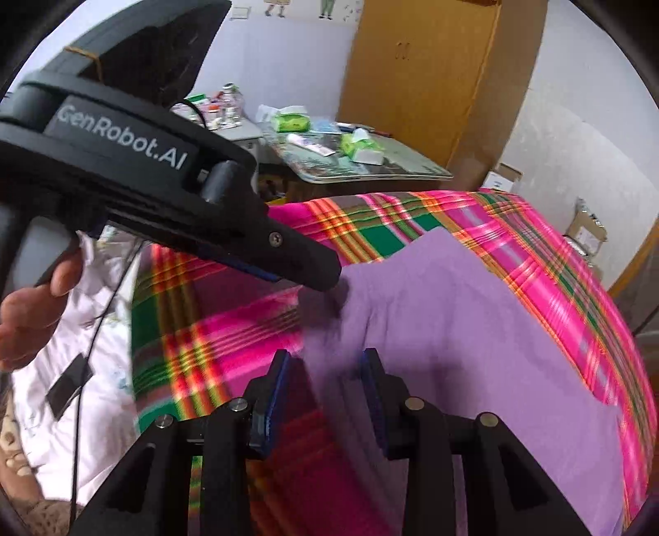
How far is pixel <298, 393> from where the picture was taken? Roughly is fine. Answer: 13 centimetres
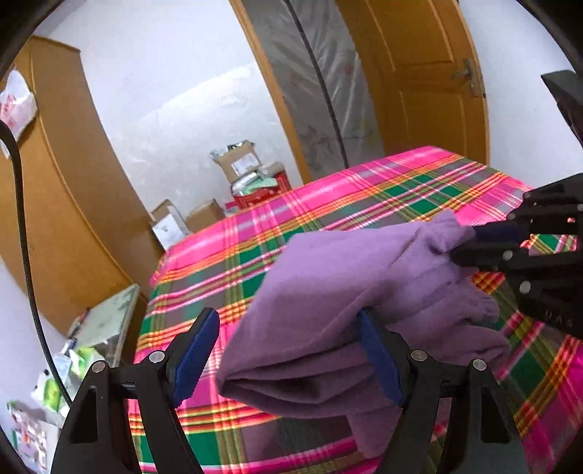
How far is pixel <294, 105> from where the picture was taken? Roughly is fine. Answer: 133 centimetres
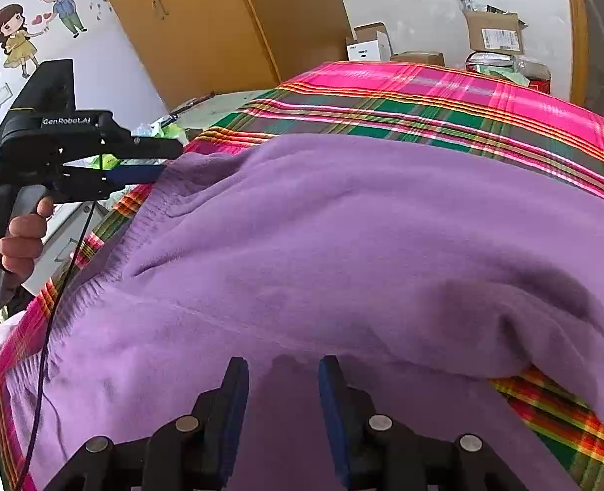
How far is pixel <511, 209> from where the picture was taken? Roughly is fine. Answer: 15 centimetres
